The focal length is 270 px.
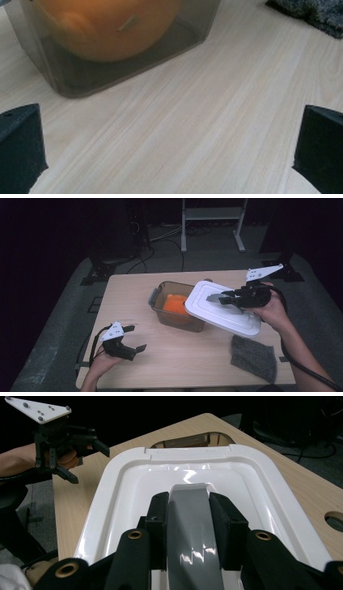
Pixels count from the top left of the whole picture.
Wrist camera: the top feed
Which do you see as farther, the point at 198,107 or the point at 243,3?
the point at 243,3

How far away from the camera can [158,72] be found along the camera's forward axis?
0.933 ft

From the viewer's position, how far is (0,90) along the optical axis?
0.243m

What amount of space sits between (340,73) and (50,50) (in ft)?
0.981

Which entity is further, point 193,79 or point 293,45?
point 293,45

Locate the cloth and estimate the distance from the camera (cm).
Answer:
(339, 3), 38.7 cm

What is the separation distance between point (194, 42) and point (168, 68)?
0.048 meters

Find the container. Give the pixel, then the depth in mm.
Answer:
(67, 64), 216 mm

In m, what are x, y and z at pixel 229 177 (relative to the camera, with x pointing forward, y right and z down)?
(0.207, 0.043, 0.060)

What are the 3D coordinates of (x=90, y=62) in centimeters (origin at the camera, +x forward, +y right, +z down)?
(22.6, -6.9, -3.0)

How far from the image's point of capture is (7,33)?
309 millimetres

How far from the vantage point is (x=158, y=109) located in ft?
0.812

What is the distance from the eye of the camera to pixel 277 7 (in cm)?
41.4

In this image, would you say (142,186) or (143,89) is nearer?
(142,186)

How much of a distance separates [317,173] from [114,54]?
0.193 m

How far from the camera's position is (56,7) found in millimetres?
174

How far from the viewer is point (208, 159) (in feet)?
0.709

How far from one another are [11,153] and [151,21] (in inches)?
7.56

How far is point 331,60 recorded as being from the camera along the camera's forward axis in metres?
0.330
